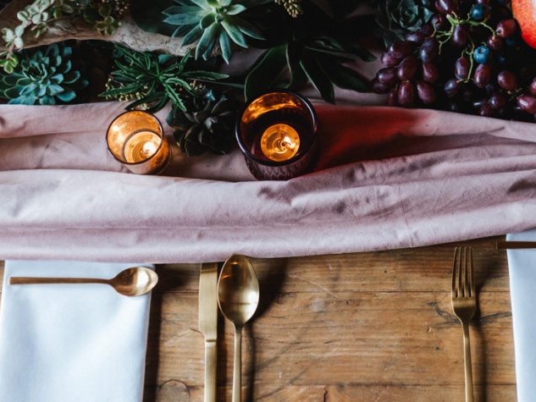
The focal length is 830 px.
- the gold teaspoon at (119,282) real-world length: 0.13 m
